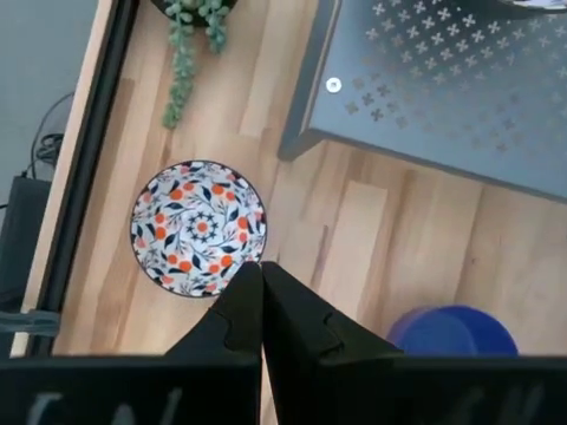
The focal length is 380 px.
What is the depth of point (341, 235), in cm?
38.8
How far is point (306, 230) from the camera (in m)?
0.389
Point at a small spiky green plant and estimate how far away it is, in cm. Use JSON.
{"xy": [181, 34], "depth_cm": 34.5}
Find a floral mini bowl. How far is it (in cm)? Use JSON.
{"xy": [199, 217], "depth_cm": 38.0}
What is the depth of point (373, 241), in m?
0.388
